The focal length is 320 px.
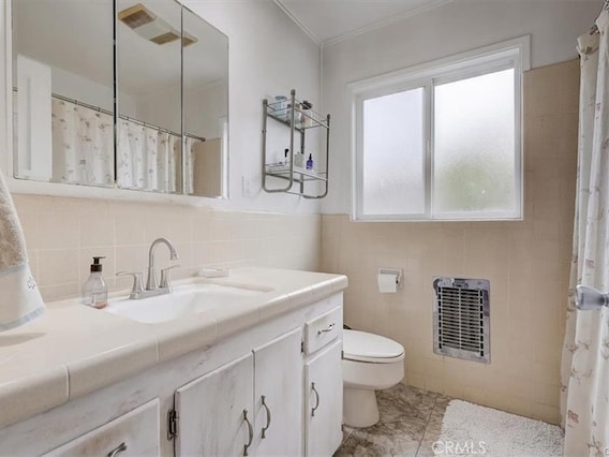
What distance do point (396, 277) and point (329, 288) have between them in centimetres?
96

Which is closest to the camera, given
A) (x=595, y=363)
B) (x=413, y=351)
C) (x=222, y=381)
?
(x=222, y=381)

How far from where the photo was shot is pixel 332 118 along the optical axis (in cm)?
249

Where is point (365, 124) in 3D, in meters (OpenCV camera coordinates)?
(0.46, -0.80, 2.47)

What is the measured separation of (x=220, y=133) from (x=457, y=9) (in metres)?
1.72

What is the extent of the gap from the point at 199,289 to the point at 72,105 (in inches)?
31.8

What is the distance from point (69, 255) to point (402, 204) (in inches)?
78.8

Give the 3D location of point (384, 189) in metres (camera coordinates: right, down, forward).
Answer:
(0.59, -0.29, 2.40)

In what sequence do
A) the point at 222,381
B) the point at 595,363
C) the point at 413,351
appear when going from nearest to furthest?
the point at 222,381
the point at 595,363
the point at 413,351

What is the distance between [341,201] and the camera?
2460 mm

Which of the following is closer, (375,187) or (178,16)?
(178,16)

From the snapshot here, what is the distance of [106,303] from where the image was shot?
1.01 metres

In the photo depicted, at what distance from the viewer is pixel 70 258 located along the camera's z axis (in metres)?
1.01

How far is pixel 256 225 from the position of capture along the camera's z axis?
72.4 inches

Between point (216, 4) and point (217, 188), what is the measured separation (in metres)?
0.93

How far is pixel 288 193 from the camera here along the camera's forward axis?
6.96 feet

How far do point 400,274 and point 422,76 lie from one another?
1.37 meters

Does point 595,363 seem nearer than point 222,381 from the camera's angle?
No

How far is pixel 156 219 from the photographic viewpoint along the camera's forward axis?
4.22 ft

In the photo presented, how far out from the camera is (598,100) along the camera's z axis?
1369mm

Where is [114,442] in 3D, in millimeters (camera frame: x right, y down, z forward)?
(-367, 411, 597)

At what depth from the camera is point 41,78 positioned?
98cm

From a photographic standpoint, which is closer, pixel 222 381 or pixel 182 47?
pixel 222 381
